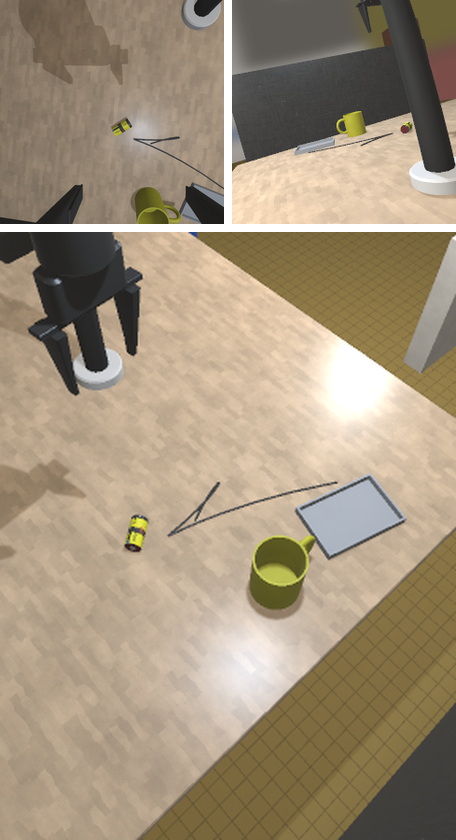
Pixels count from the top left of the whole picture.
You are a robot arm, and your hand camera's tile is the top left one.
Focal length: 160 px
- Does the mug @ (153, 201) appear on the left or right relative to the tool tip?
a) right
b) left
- a
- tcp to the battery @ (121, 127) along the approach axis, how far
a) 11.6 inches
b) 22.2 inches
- a
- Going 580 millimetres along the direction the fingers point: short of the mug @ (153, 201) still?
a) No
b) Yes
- a
